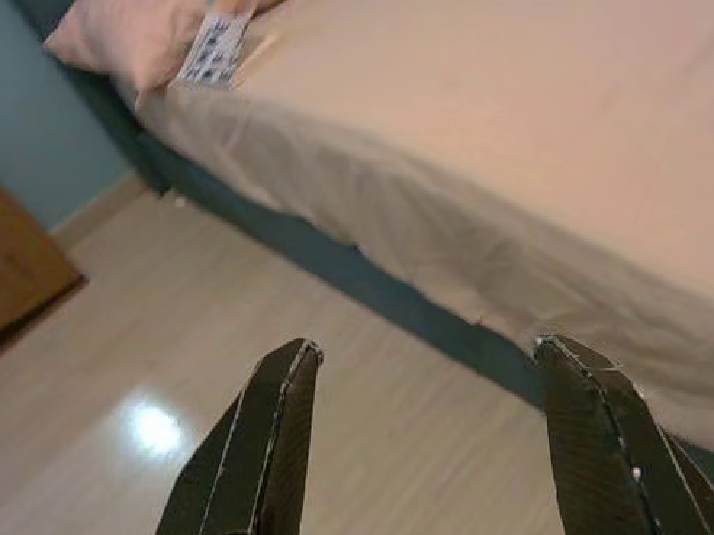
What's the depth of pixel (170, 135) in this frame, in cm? around 132.3 cm
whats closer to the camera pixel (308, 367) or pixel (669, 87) pixel (308, 367)
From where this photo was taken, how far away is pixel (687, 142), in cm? around 68.3 cm
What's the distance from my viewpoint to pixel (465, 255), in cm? around 79.3 cm
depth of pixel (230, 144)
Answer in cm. around 111.7 cm
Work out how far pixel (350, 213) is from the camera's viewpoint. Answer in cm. around 93.3 cm
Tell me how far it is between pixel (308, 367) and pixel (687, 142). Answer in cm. around 72.2 cm
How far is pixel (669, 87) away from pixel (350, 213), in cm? around 47.0 cm
